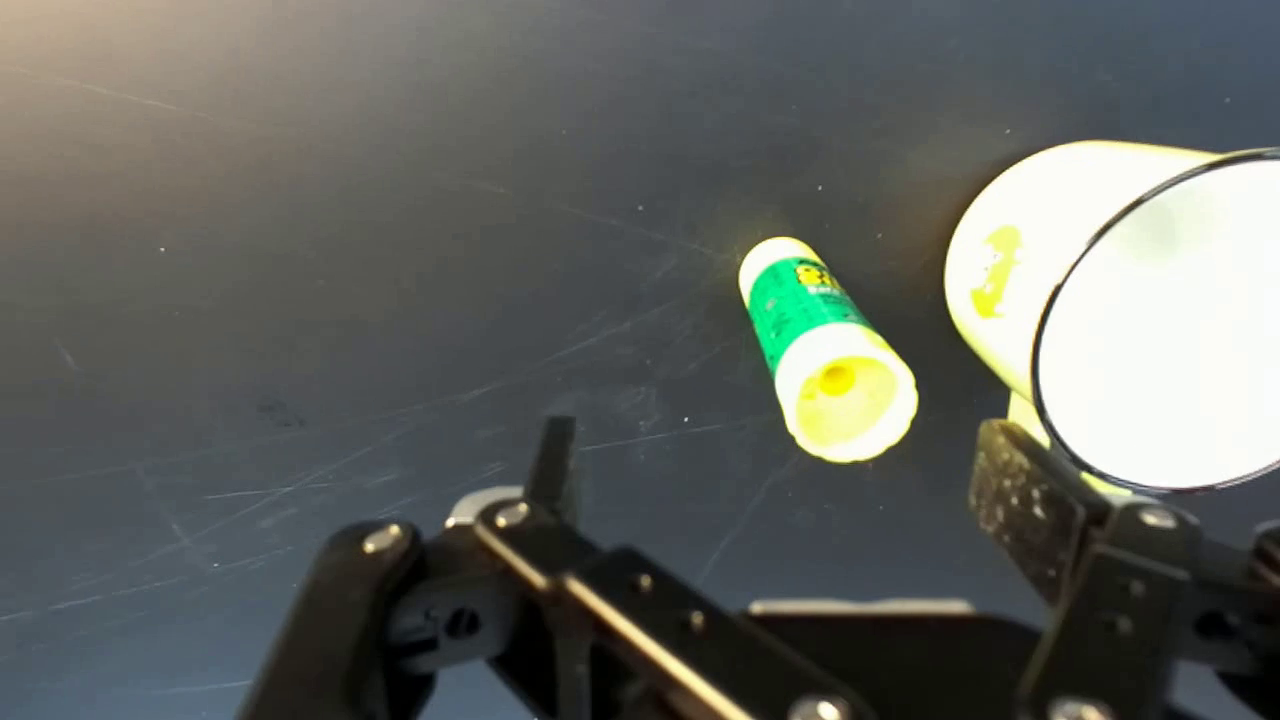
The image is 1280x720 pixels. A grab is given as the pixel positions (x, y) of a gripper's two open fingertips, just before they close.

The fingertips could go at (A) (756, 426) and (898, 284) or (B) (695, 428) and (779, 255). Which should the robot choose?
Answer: A

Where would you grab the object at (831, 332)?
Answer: [[738, 401], [914, 310]]

